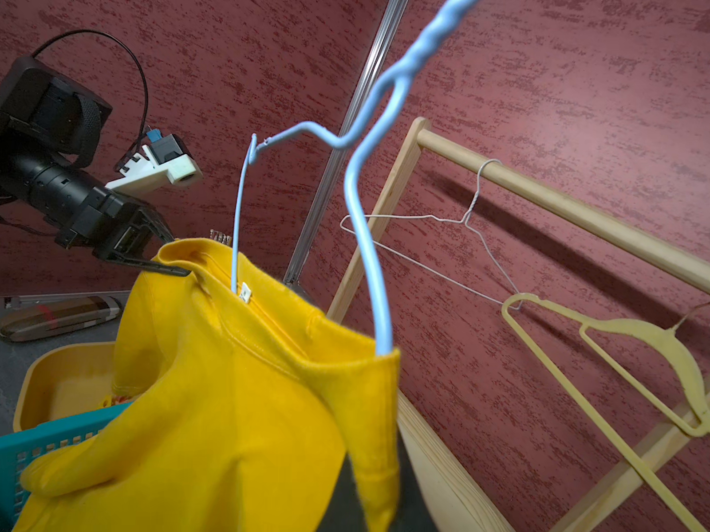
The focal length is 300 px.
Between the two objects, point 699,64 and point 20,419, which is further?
point 699,64

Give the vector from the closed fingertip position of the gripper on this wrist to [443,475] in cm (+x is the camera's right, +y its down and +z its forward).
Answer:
(18.4, 36.5, 53.3)

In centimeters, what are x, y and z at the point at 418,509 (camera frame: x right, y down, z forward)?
(1.3, 4.6, 6.1)

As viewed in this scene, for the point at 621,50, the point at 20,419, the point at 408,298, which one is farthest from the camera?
the point at 408,298

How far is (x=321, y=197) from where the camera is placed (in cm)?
97.2

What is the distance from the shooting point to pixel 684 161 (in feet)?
1.399

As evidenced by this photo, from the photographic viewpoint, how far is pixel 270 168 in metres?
0.829

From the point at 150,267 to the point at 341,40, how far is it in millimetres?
730

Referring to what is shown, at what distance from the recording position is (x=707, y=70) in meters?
0.409

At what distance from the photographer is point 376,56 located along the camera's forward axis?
81.8cm

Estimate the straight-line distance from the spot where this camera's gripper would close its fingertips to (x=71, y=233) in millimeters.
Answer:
351

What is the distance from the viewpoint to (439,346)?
713mm

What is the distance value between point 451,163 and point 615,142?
29.9 centimetres

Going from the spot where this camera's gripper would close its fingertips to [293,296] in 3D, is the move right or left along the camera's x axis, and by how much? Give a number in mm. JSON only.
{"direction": "left", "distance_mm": 37}

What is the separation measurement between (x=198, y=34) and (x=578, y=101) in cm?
72.6

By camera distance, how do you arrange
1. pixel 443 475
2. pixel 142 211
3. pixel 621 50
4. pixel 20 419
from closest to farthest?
pixel 142 211 → pixel 20 419 → pixel 621 50 → pixel 443 475

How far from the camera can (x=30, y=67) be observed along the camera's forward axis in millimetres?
287

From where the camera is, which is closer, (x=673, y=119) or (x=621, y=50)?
(x=673, y=119)

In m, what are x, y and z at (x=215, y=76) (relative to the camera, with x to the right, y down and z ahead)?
(-0.291, -0.374, 0.640)

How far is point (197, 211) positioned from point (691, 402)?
0.926 meters

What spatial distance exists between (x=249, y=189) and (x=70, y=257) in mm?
394

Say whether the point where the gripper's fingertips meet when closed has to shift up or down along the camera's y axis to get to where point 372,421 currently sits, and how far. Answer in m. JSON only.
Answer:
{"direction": "up", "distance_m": 0.019}

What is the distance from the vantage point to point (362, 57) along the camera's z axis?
32.25 inches

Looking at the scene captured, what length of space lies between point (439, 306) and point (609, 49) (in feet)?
1.798

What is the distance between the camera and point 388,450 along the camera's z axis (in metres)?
0.061

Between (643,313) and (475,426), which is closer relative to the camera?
(643,313)

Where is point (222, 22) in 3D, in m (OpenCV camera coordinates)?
(-0.259, -0.451, 0.598)
